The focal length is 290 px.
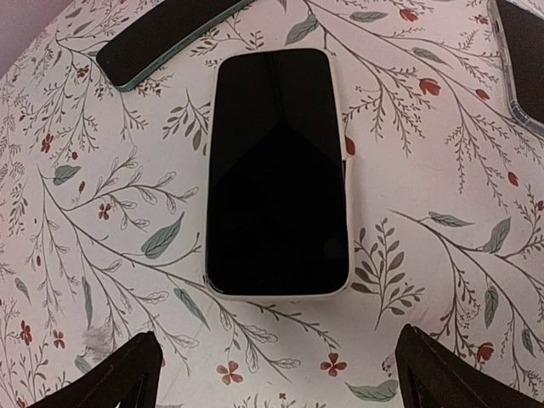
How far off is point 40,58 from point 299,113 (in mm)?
340

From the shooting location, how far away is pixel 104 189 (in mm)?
175

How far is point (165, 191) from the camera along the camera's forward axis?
0.548ft

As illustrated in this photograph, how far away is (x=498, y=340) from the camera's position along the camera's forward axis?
0.116 metres

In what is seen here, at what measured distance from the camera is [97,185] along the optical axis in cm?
17.7

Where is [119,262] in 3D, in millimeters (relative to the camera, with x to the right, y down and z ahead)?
(-95, 37, 160)

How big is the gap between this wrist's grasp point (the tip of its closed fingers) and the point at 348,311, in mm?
56

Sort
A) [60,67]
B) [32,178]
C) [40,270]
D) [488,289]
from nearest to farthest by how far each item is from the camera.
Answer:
[488,289], [40,270], [32,178], [60,67]

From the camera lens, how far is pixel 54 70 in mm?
228

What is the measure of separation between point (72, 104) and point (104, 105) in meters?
0.046

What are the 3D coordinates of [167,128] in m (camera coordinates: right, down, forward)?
(-0.069, -0.049, 0.179)

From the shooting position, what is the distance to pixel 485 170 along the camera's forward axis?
0.464ft

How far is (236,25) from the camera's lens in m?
0.196

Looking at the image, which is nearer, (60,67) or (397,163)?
(397,163)

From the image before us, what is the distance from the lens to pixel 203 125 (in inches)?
6.89

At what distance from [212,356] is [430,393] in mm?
110

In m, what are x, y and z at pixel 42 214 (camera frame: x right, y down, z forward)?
(-0.183, 0.010, 0.180)

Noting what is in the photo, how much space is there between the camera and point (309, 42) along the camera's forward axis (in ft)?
0.594

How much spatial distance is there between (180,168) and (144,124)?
1.93 inches

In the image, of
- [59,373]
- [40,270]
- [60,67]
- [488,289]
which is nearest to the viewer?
[488,289]

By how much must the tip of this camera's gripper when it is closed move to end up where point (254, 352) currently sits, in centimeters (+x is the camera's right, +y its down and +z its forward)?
(-1.1, 2.5, 4.3)

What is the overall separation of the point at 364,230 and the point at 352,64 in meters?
0.109

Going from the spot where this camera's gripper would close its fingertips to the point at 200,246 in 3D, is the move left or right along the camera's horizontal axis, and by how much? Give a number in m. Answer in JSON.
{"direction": "left", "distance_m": 0.042}

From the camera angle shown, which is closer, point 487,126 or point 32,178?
point 487,126

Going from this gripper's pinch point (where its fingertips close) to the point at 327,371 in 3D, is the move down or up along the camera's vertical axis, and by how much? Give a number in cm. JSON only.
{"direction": "down", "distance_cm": 3.4}

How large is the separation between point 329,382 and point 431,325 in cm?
6.0
